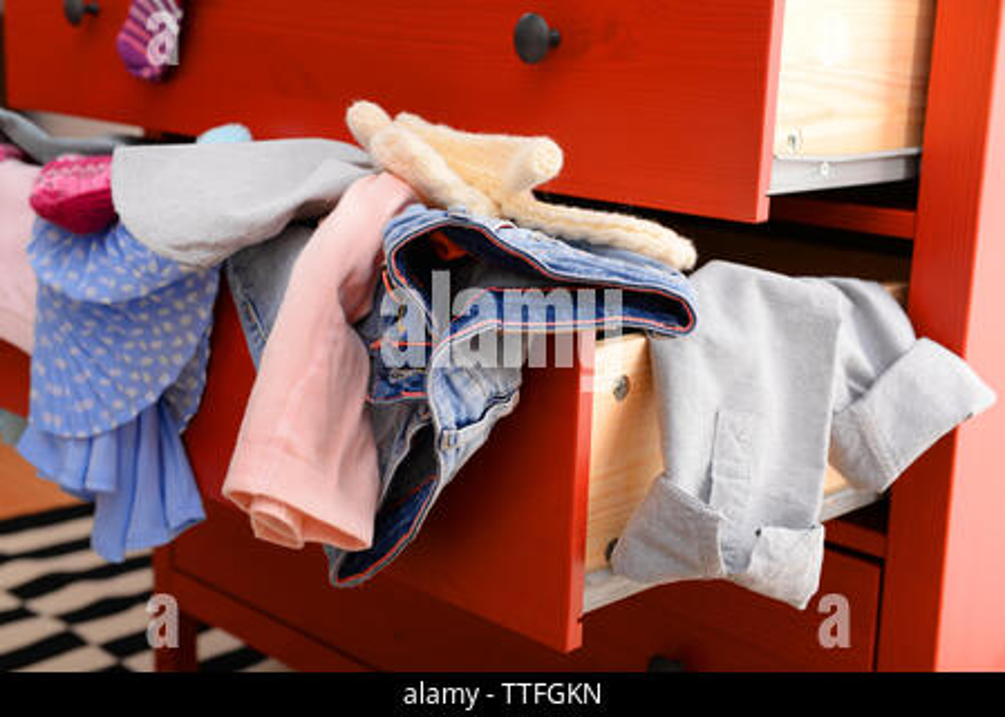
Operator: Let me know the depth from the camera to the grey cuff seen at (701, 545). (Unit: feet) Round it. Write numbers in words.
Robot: four feet
